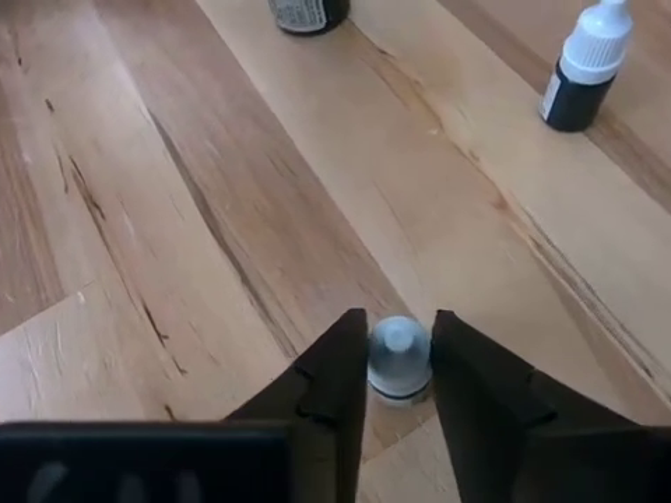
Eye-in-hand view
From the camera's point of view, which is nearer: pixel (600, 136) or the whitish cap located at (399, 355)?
I'd say the whitish cap located at (399, 355).
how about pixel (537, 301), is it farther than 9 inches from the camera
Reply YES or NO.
NO.
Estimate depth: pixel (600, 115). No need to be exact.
It's 0.16 meters away.
